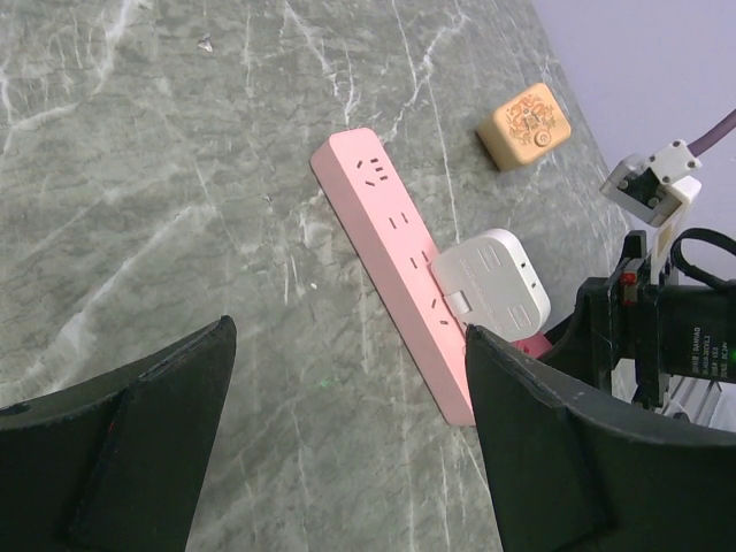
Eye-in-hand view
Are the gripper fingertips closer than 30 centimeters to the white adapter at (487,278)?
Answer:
Yep.
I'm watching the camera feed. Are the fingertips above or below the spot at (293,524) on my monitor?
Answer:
The fingertips appear above the spot at (293,524) in the shot.
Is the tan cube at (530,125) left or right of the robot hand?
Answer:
I'm going with right.
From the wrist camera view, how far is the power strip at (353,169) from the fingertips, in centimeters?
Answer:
I estimate 15.1 centimeters.
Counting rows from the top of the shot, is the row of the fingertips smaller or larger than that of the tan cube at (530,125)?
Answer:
The row number is larger for the fingertips.
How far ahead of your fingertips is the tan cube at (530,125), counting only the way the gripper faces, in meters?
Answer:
0.272 meters in the pointing direction.
